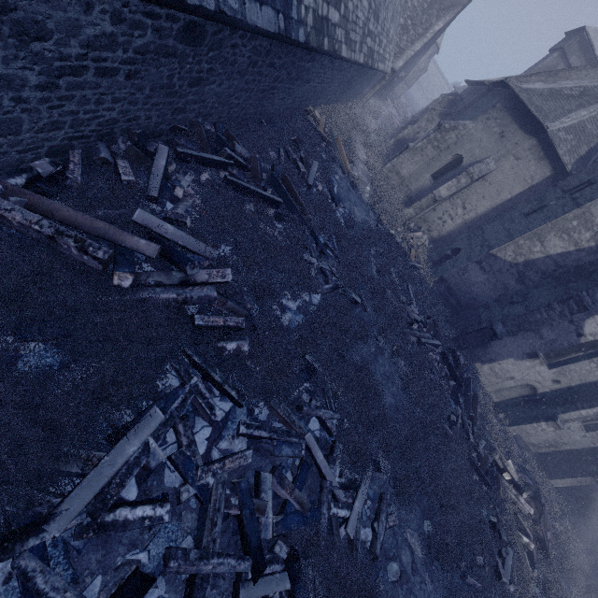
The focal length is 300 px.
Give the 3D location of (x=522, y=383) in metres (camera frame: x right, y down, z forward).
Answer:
(10.54, 3.98, 14.09)

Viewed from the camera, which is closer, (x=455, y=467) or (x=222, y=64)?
(x=222, y=64)

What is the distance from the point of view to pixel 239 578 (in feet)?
12.4

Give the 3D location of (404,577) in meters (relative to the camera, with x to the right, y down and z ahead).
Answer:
(2.03, 5.38, 5.77)

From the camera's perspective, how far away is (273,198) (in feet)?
24.5

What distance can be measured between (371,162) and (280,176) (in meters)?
10.7

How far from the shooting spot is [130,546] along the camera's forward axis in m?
3.29

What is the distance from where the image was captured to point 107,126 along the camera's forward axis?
460 cm

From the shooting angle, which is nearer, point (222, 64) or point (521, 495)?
point (222, 64)

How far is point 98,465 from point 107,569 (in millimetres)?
1018

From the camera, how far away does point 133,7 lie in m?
3.30

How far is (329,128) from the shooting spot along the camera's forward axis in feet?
45.2

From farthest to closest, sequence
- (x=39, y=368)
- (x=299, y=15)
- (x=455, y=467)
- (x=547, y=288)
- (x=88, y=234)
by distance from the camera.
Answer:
(x=547, y=288), (x=455, y=467), (x=299, y=15), (x=88, y=234), (x=39, y=368)

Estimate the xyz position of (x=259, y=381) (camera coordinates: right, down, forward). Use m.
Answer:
(-0.68, 1.42, 5.14)

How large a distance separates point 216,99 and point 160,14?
2.91 m

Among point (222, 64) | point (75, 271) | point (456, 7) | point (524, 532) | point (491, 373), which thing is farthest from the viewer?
point (456, 7)

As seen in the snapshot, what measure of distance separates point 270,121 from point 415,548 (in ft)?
41.6

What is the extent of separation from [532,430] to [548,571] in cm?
527

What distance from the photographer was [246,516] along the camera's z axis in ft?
13.4

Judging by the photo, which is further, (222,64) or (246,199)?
(246,199)

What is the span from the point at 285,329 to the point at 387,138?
25379 mm

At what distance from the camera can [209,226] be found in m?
5.84

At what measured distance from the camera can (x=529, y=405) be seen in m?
14.0
